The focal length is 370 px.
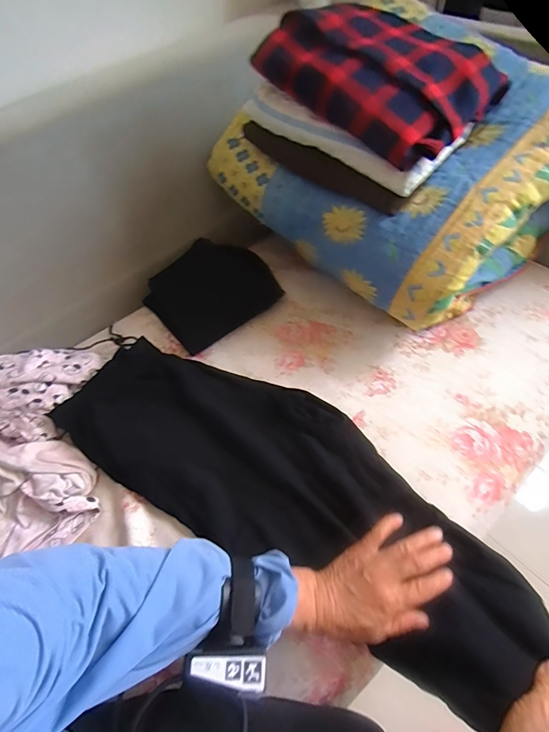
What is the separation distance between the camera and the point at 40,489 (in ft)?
1.678

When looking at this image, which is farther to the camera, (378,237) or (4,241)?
(4,241)

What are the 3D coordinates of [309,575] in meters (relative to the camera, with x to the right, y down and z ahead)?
(0.036, 0.214, 0.373)

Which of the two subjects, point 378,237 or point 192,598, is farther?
point 378,237

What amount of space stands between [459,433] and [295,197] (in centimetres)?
44.4

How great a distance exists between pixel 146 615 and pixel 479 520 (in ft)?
1.326

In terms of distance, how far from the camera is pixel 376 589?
35.2 centimetres

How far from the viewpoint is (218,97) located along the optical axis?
701 mm

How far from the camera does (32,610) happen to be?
0.779ft

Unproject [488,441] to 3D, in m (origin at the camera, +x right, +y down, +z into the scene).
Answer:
(0.294, 0.105, 0.503)

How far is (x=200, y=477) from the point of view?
505 mm

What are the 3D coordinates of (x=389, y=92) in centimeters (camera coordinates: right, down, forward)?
(14.3, -33.8, 47.3)

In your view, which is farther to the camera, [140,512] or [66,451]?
[66,451]

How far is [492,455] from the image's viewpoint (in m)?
0.495

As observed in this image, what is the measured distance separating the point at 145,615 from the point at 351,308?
0.552 m

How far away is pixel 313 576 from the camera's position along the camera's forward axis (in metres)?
0.372

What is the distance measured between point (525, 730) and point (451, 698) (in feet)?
0.241

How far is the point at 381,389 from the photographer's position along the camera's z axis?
565 mm

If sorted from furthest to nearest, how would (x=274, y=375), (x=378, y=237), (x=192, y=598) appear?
(x=274, y=375), (x=378, y=237), (x=192, y=598)

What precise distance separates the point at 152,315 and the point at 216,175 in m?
0.295

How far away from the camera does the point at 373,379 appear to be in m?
0.577

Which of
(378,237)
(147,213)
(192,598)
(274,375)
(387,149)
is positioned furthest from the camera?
(147,213)

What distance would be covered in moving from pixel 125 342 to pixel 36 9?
1.489 feet
